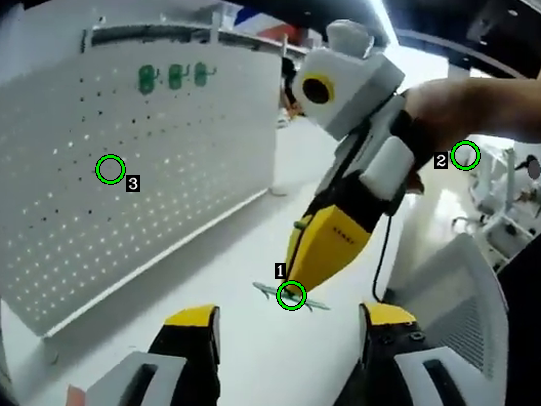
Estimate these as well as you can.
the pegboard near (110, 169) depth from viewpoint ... 0.250 m.
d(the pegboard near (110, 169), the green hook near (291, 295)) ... 0.298 m.
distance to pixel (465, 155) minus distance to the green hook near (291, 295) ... 3.179 m.
